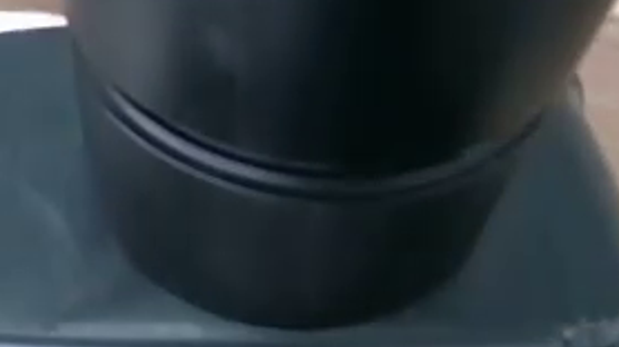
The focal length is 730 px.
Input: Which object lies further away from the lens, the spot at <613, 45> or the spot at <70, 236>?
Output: The more distant is the spot at <613, 45>.
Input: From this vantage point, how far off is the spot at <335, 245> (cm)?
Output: Roughly 5 centimetres.
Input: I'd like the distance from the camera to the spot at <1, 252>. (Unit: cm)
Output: Maybe 6 centimetres.
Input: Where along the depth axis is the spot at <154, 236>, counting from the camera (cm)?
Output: Somewhere near 6 centimetres.
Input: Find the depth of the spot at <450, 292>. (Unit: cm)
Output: Around 7 centimetres.
